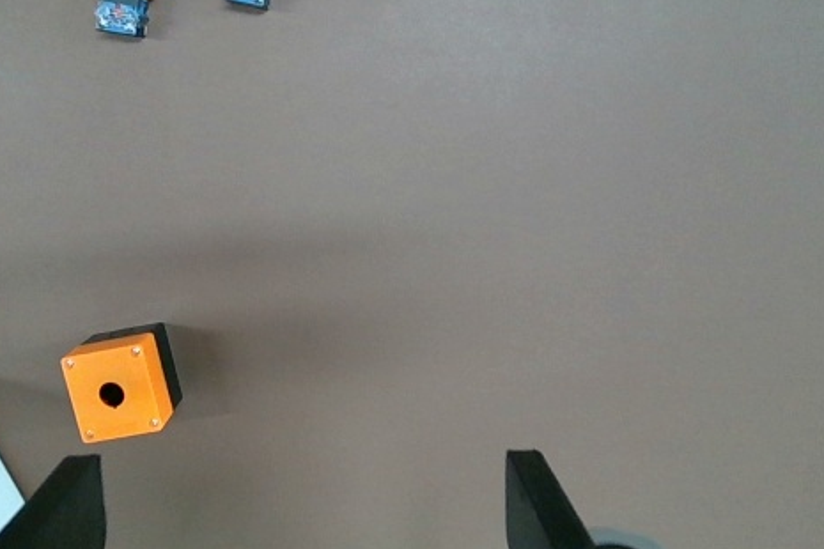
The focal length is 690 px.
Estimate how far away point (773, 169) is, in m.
0.592
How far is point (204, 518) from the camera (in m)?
0.660
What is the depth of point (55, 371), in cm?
64.1
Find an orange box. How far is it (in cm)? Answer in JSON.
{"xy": [123, 385], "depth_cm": 57.3}
